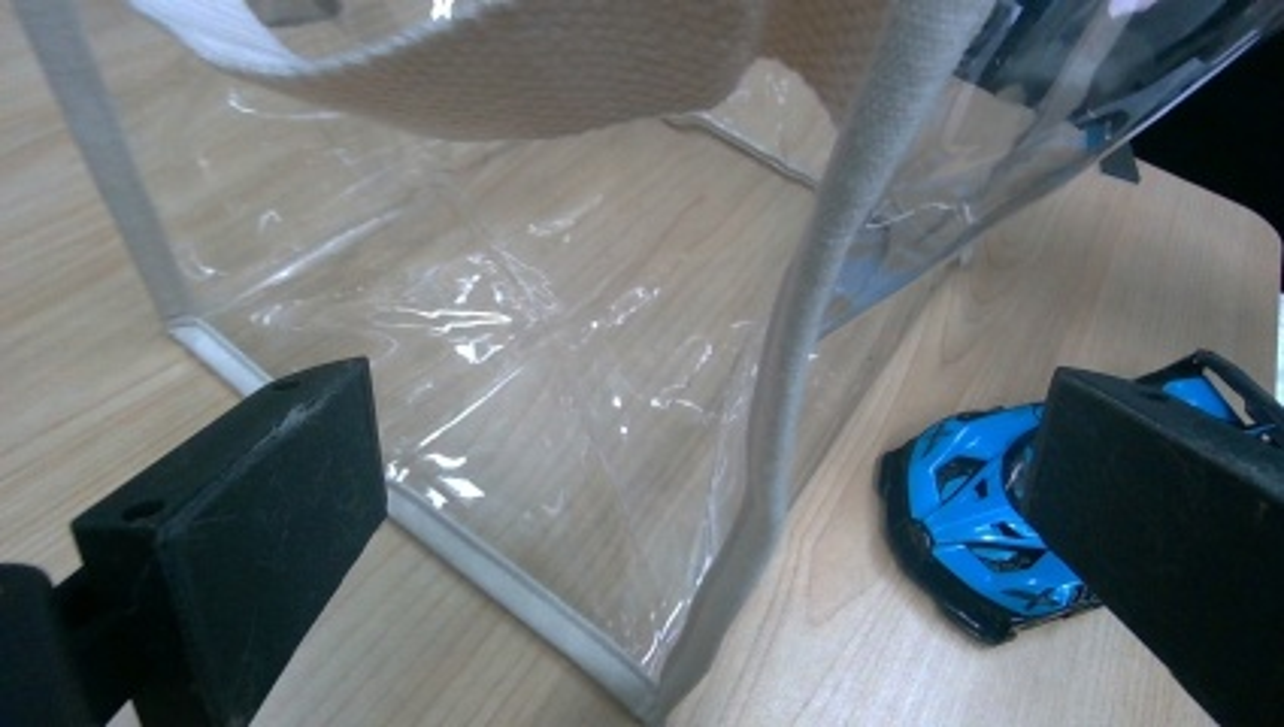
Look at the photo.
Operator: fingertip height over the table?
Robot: 100 millimeters.
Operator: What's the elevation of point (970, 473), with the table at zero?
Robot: 21 millimeters.
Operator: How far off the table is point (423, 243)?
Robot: 0 millimeters.
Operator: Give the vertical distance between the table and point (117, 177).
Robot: 68 millimeters.
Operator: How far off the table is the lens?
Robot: 194 millimeters.
